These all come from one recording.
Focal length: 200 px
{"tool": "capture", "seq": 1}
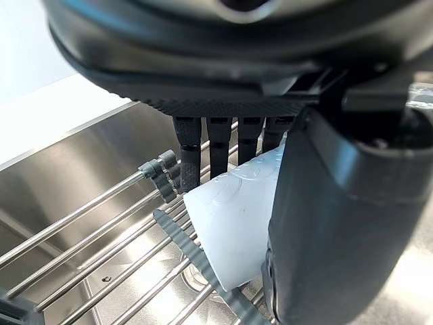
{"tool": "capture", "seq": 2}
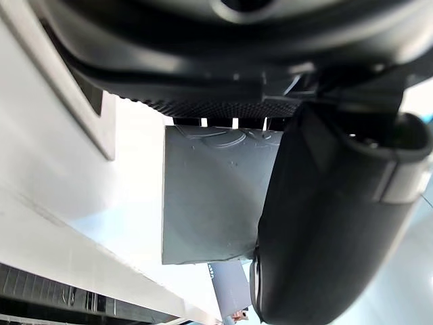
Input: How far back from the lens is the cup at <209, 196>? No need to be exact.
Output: About 9 centimeters
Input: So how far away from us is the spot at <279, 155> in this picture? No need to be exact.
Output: About 7 centimeters
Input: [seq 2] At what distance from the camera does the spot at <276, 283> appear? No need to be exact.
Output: About 7 centimeters
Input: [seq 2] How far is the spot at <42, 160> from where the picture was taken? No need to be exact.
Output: About 8 centimeters
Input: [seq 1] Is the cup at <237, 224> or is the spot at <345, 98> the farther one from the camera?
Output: The cup at <237, 224>
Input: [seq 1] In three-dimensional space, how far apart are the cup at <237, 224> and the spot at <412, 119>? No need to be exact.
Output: About 7 centimeters
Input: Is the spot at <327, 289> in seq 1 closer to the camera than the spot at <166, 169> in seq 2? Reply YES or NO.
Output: YES
